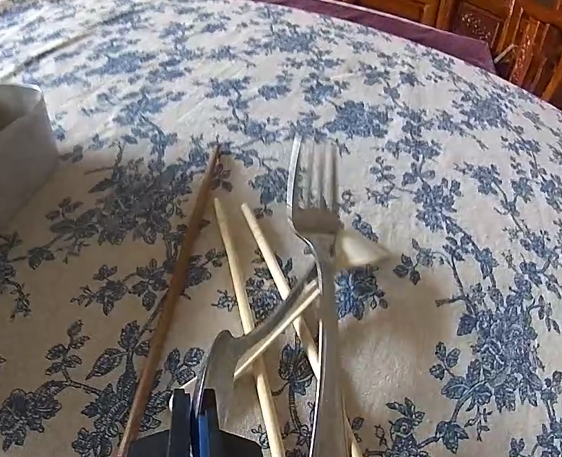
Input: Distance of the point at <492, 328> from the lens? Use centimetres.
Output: 22.0 centimetres
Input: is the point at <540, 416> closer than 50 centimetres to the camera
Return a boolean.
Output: True
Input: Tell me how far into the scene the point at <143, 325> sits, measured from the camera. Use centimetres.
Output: 18.7 centimetres
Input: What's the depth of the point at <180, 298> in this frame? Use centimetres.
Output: 20.1 centimetres
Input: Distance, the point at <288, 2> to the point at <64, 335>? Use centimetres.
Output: 102.2 centimetres
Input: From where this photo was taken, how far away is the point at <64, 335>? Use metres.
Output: 0.176 metres
